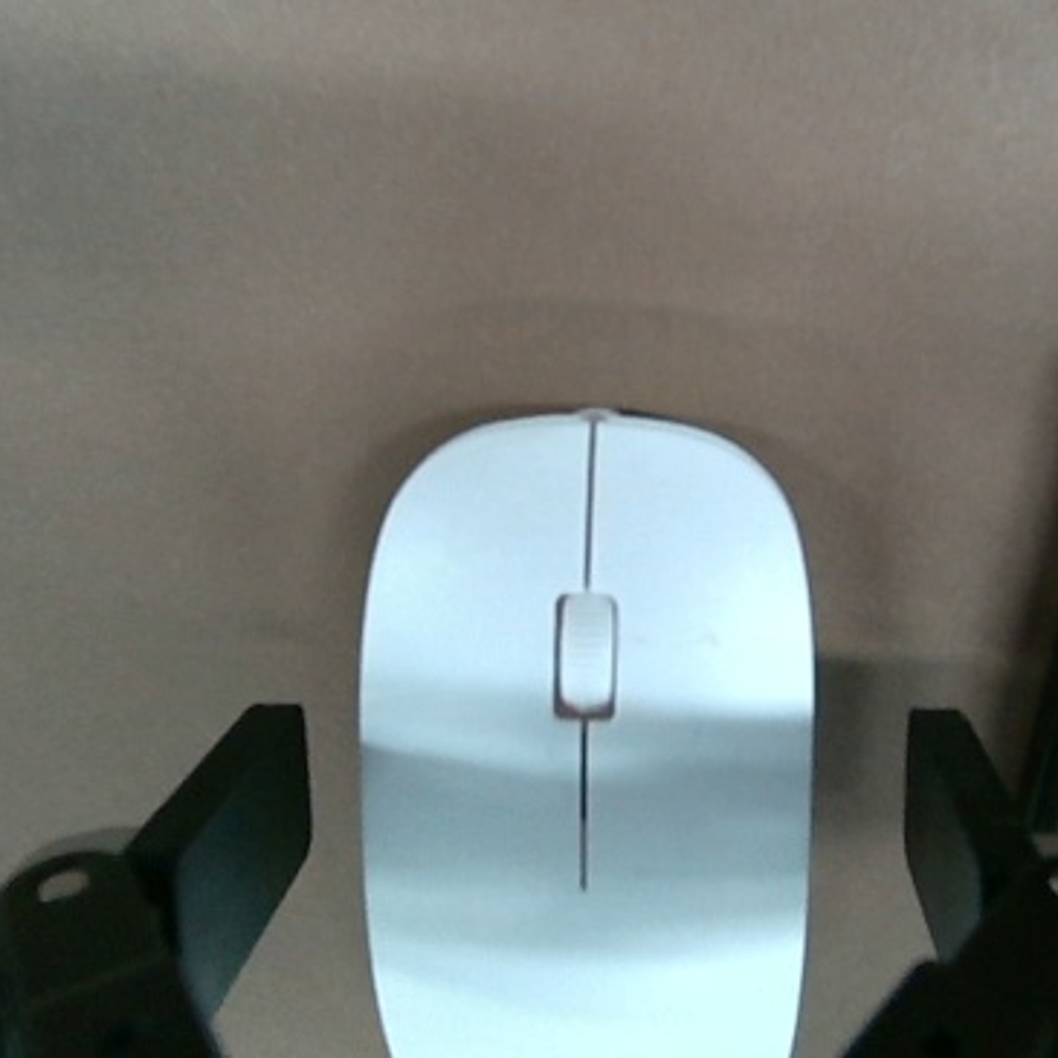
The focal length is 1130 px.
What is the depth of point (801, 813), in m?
0.134
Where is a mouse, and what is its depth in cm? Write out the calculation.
Location: (589, 668)
Opposite edges: (360, 733), (810, 733)
Apparent size = 810 − 360 = 450 px
Real size ≈ 5.4 cm
Depth = focal length × real size / apparent size = 1130 × 5.4 / 450 = 13.6 cm
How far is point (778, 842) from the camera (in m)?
0.135
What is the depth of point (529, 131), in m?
0.135
